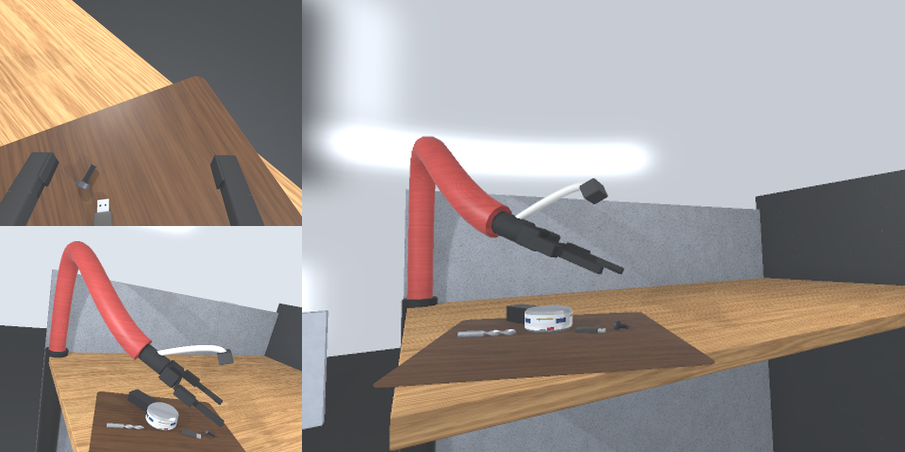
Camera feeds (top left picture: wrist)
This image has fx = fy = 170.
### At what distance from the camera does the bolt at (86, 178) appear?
approx. 0.19 m

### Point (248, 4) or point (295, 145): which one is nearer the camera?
point (295, 145)

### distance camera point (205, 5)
approx. 1.89 m

